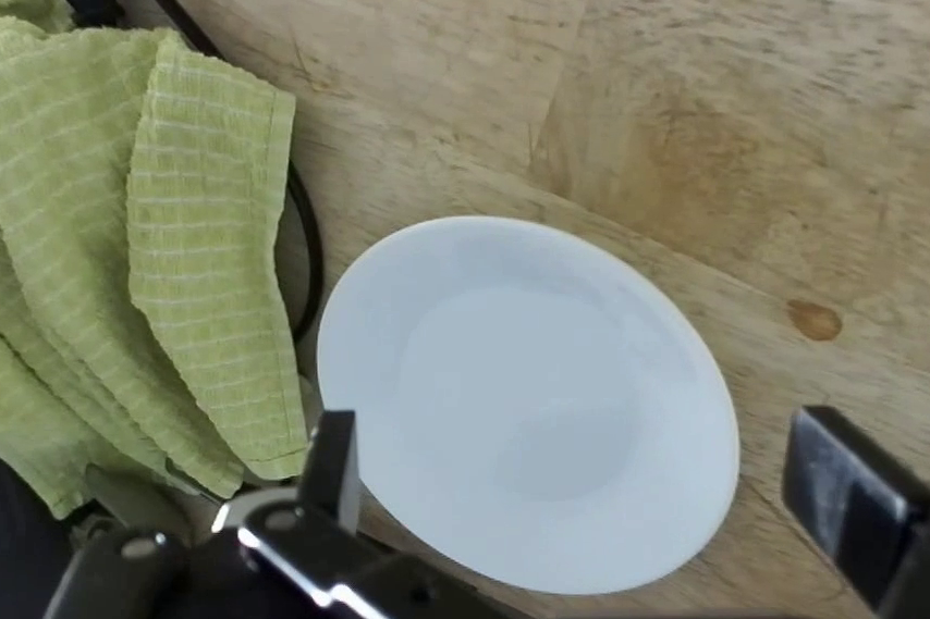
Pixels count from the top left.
<question>Find the distance between the round white plate at pixel [526, 381] and the green towel at pixel [210, 262]. Answer in centimetres. Format: JSON</question>
<answer>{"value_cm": 13.8}</answer>
<question>Tell me how wide the round white plate at pixel [526, 381] is. Answer in centimetres. Format: JSON</question>
<answer>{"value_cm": 17.1}</answer>
